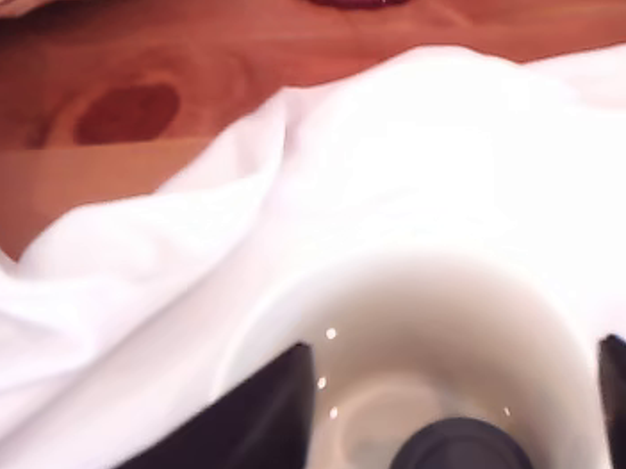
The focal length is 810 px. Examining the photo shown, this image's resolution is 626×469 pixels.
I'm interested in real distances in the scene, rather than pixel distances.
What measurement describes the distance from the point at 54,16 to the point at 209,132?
8.8 cm

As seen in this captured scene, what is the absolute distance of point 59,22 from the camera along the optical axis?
0.34 metres

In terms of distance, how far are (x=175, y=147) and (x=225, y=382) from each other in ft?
0.49

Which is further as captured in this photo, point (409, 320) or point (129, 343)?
point (129, 343)

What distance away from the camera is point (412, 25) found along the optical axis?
1.067 ft

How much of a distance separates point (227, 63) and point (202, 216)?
96 millimetres

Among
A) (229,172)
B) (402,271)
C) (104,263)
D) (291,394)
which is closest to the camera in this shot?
(291,394)

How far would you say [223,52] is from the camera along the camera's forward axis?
323 millimetres

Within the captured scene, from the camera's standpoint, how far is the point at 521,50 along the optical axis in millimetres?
315

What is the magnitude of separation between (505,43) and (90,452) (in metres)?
0.21

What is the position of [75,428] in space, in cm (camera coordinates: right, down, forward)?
(-6.4, 5.3, 23.9)

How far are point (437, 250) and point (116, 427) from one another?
112 mm

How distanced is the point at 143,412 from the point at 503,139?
0.15 m

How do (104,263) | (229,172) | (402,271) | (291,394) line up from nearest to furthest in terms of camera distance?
1. (291,394)
2. (402,271)
3. (104,263)
4. (229,172)

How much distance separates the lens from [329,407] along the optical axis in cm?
22.3

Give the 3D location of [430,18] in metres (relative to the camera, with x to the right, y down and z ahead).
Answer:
(0.048, -0.090, 0.327)

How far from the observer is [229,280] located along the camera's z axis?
0.26 metres

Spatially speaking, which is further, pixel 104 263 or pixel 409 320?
pixel 104 263

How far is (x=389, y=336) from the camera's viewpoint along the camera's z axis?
0.20m

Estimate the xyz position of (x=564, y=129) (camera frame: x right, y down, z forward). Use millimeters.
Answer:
(89, -37, 278)

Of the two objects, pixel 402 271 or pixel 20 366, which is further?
pixel 20 366

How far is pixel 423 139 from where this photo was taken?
281 millimetres

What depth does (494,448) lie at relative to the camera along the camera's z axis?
0.614ft
